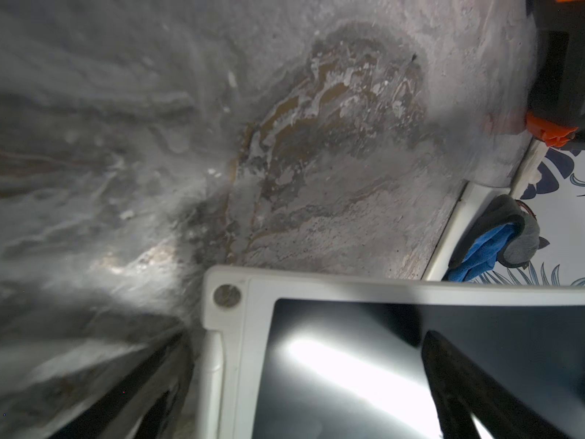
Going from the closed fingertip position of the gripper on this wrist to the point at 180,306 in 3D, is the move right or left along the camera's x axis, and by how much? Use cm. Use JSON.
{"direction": "left", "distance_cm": 4.5}

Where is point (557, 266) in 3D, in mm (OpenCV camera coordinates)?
(640, 107, 554)

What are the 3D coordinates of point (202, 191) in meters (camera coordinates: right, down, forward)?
(-0.027, -0.008, 0.077)

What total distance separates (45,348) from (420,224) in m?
0.212

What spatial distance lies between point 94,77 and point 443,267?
1.131 ft

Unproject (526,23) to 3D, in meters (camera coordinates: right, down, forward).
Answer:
(0.170, -0.133, 0.162)

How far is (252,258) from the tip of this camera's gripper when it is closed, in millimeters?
40

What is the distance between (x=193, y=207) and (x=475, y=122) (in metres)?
0.211

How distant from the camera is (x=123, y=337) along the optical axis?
81mm

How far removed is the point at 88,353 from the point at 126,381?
13 mm

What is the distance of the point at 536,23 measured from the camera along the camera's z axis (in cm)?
17.0

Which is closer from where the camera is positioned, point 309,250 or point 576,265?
point 309,250

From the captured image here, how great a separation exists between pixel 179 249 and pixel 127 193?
0.021m

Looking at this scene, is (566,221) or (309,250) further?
(566,221)

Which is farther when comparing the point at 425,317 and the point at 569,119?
the point at 569,119

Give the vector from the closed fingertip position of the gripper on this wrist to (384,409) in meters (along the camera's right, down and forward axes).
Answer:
(0.032, 0.027, 0.007)

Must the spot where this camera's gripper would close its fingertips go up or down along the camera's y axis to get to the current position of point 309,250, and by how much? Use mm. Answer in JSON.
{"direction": "up", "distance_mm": 33}

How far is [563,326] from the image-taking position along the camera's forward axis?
117 millimetres

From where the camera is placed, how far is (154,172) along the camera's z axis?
68mm

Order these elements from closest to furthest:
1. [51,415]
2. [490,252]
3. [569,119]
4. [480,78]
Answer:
[51,415] < [480,78] < [569,119] < [490,252]

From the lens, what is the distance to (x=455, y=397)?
78 millimetres

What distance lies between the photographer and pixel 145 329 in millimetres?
84

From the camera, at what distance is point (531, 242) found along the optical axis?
0.351 metres

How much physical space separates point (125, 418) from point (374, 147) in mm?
126

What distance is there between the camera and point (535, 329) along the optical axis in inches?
4.38

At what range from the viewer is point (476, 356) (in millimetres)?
104

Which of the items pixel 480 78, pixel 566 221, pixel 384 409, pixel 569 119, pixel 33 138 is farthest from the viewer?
pixel 566 221
